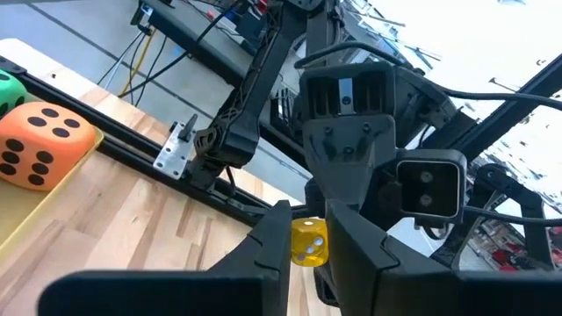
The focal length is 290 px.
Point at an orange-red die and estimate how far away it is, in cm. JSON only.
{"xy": [47, 136], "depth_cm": 31.9}
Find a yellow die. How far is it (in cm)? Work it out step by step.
Pixel: (309, 229)
Opposite edges: (309, 219), (309, 266)
Apparent size = 266 - 219 = 47 px
Actual size ≈ 1.6 cm
Distance = focal length × actual size / apparent size = 290 × 1.6 / 47 = 9.9 cm
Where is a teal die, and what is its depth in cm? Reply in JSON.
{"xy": [14, 96], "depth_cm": 33.2}
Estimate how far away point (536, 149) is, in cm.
363.2
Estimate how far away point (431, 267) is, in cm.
6.0
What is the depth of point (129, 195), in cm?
43.6
